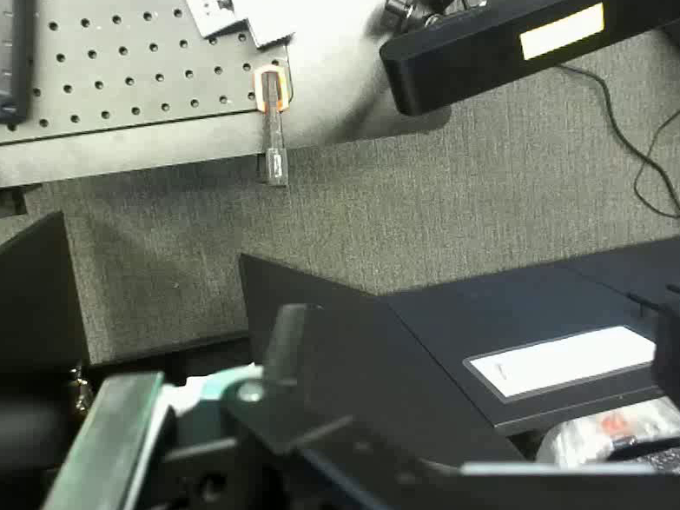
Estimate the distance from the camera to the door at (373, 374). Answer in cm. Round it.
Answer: 89 centimeters
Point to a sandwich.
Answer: The camera can't see the sandwich from here.
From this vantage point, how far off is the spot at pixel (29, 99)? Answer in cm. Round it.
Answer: 56 centimeters
